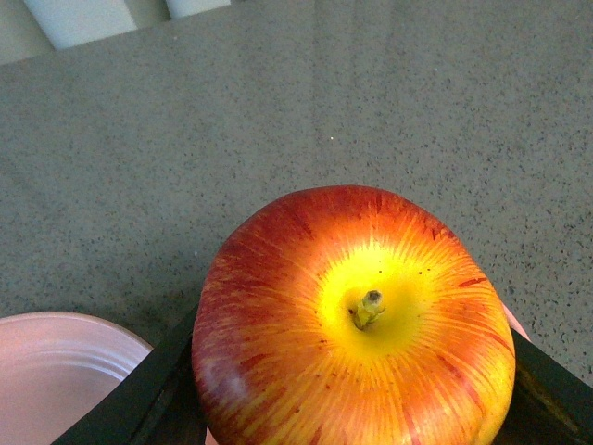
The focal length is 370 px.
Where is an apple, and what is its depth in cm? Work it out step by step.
Position in the image: (350, 326)
Edge pixels: (196, 315), (504, 315)
Span in pixels = 504 − 196 = 308 px
Actual span ≈ 6.0 cm
Depth = focal length × actual span / span in pixels = 370 × 6.0 / 308 = 7.2 cm
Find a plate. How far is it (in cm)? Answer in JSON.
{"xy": [65, 361], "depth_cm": 19.0}
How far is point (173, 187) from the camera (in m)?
0.278
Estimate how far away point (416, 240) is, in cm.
7.6
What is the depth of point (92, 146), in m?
0.309
